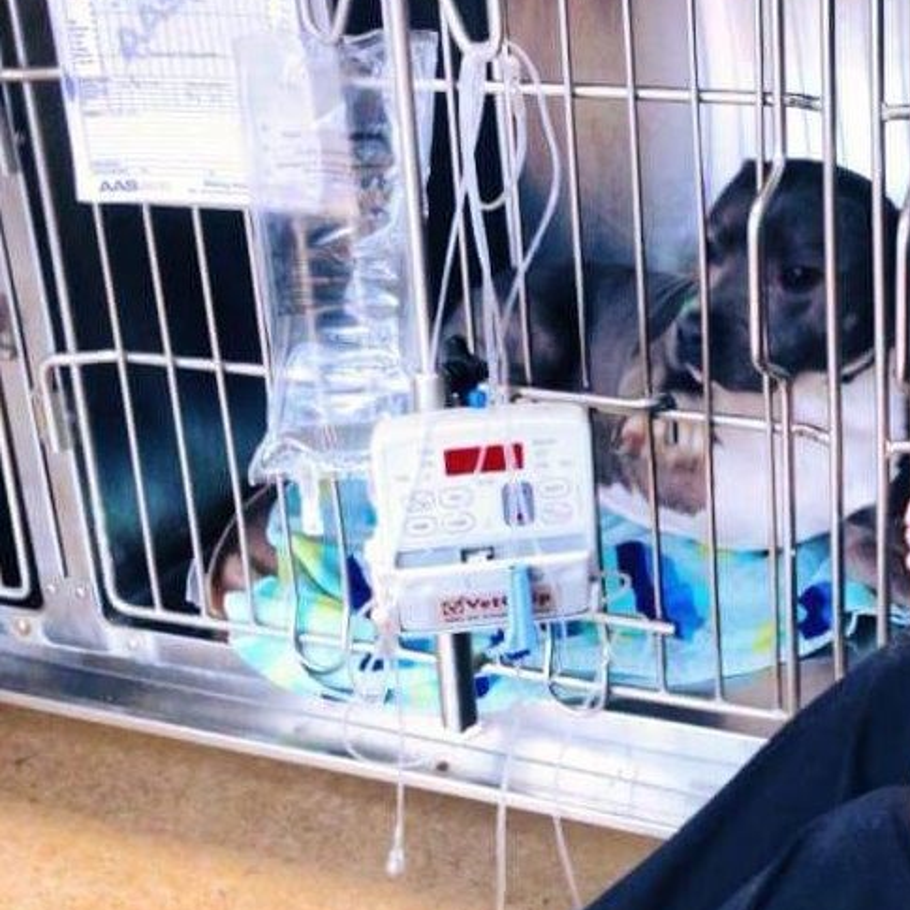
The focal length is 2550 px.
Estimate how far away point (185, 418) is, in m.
2.109
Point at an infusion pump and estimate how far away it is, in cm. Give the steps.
Position in the image: (484, 514)
Edge pixels: (371, 570), (591, 461)
Span in the image = sqrt((591 - 371)^2 + (570 - 461)^2) = 246 px
Physical span: about 16.2 cm
Distance = focal length * physical span / span in the image = 2550 * 16.2 / 246 = 167.9 cm
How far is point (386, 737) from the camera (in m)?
2.016
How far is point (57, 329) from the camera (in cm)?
201.2
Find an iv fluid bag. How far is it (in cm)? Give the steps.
Position in the image: (331, 243)
Edge pixels: (328, 44), (331, 476)
Span in the image = sqrt((331 - 328)^2 + (476 - 44)^2) = 432 px
Physical span: about 31.7 cm
Distance = focal length * physical span / span in the image = 2550 * 31.7 / 432 = 187.1 cm
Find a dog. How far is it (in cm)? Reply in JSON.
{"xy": [736, 375], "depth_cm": 197.7}
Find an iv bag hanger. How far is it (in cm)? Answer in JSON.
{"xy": [407, 130], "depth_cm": 163.5}
